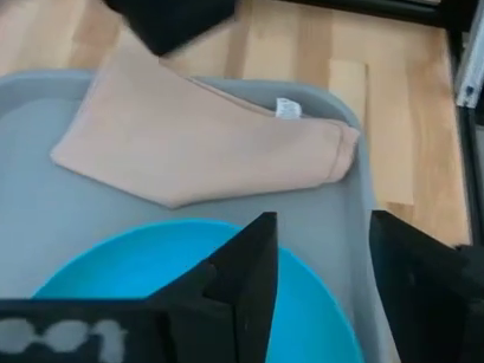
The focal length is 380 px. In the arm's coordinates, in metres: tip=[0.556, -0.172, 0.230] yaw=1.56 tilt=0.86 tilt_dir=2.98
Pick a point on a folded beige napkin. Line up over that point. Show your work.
Folded beige napkin: at (208, 148)
Where the gripper would land: (260, 319)
Error right in the image ≈ -0.055 m
Error up in the image ≈ 0.142 m
Image right, in the arm's axes = (cos(yaw), sin(yaw)) = (cos(1.56), sin(1.56)) = (0.011, 1.000)
Image up, in the arm's axes = (-sin(yaw), cos(yaw)) = (-1.000, 0.011)
Move = error right * image right + error up * image up = -0.055 * (0.011, 1.000) + 0.142 * (-1.000, 0.011) = (-0.143, -0.053) m
Target = tip + move = (0.556, -0.172) + (-0.143, -0.053) = (0.413, -0.225) m
Distance to move = sqrt((-0.143)^2 + (-0.053)^2) = 0.153 m
Lined up already (within 0.02 m)? 0.153 >= 0.02, so no
